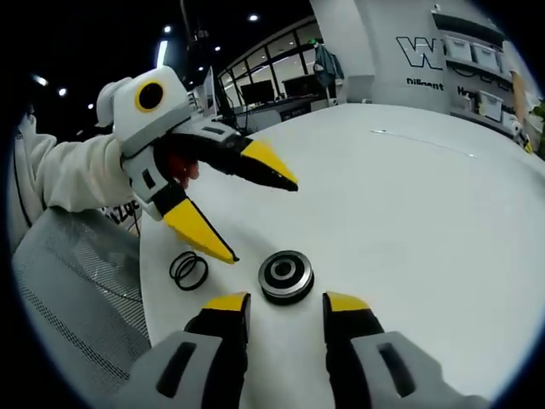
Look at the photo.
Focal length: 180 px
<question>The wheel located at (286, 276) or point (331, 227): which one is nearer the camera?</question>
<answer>the wheel located at (286, 276)</answer>
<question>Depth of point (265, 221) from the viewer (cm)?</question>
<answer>around 21.3 centimetres</answer>
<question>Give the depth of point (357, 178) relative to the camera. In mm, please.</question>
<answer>around 239 millimetres</answer>
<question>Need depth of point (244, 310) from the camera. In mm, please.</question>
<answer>around 85 millimetres</answer>
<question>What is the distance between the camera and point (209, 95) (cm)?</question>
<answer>around 67.8 centimetres</answer>
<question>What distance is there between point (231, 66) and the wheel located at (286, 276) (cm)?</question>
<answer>around 574.6 centimetres</answer>
